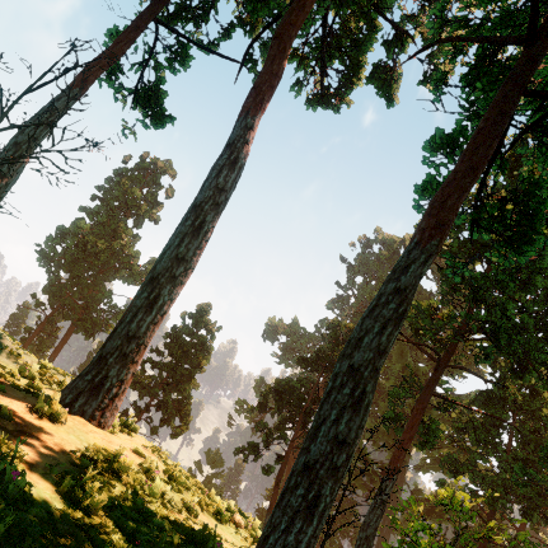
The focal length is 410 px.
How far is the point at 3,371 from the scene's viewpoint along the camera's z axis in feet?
30.7

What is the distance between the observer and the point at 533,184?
30.8 ft

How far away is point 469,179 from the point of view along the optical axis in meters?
7.48

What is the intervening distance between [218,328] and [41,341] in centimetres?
2637

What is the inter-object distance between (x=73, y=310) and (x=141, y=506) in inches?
1867

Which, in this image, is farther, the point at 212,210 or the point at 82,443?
the point at 212,210

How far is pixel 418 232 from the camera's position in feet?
22.9

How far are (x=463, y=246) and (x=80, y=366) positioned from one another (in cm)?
5756

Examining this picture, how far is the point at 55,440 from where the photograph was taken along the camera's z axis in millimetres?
6823

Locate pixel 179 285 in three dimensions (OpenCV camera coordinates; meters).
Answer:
(-2.65, 0.34, 11.01)

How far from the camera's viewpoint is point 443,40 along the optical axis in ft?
35.8

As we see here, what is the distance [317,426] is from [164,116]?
18.4 metres

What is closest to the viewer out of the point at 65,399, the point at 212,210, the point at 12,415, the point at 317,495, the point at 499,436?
the point at 317,495

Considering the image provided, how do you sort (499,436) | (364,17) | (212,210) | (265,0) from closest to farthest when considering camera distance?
(212,210) < (265,0) < (364,17) < (499,436)

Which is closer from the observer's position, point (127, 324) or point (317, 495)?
point (317, 495)

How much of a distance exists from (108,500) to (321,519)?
3431mm

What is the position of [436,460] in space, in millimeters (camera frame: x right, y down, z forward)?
(22477, 26518, 59215)

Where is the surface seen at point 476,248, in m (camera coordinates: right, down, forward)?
(13.27, -1.56, 29.41)

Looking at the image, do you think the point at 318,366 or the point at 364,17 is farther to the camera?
the point at 318,366

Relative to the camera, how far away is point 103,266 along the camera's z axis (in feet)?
163

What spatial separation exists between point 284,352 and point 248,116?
53522 mm

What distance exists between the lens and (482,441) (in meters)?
35.2

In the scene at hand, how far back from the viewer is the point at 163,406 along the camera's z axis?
1417 inches
